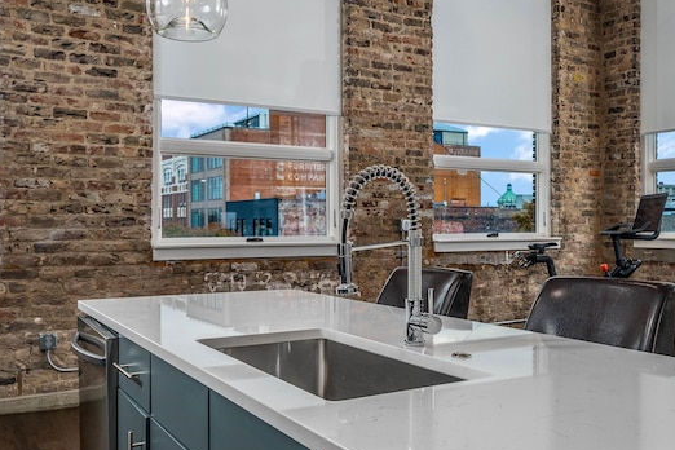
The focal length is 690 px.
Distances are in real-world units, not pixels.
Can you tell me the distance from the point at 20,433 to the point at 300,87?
2967mm

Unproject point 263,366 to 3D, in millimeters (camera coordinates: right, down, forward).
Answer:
(-210, 401, 1940)

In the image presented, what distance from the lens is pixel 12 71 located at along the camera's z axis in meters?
4.17

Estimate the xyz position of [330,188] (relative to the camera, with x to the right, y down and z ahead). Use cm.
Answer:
(-6, -29, 538)

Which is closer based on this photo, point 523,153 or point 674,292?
point 674,292

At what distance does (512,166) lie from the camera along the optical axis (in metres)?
6.32

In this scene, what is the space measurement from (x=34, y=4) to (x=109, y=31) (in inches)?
18.0

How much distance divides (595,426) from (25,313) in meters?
3.95

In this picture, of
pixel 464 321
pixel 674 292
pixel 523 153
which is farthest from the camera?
pixel 523 153

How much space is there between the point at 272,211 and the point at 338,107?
0.97 m

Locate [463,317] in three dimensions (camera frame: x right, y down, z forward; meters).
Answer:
(0.45, 0.33, 2.43)

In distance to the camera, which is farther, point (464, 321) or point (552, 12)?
point (552, 12)

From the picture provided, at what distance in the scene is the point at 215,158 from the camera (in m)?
4.91

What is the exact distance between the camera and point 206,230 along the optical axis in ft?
16.0

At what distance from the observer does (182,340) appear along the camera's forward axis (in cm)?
180

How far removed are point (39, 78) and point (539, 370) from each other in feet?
12.6

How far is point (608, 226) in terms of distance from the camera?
22.0ft

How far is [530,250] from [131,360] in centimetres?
445

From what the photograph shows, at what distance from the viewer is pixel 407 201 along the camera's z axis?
197cm

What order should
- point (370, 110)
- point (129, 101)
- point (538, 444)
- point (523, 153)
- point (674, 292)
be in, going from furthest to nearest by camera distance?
1. point (523, 153)
2. point (370, 110)
3. point (129, 101)
4. point (674, 292)
5. point (538, 444)

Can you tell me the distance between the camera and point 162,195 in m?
4.76

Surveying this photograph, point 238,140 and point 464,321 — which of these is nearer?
point 464,321

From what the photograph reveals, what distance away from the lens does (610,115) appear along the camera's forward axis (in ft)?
22.0
